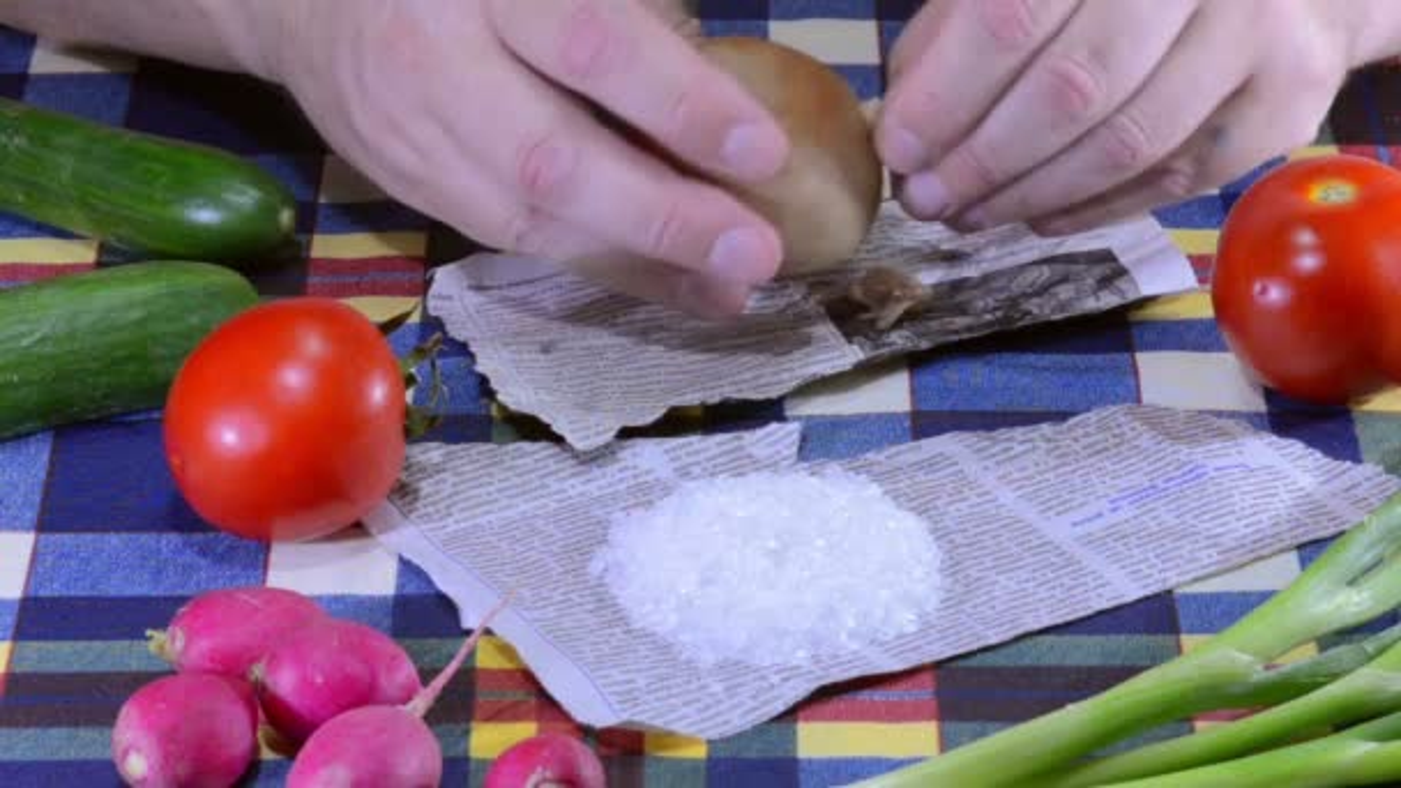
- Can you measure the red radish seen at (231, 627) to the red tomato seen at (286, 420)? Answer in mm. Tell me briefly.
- Estimated: 64 millimeters.
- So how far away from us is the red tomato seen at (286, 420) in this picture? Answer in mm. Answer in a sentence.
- The camera is 806 millimeters from the red tomato seen at (286, 420).
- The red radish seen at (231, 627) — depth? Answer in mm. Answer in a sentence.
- It's about 767 millimeters away.
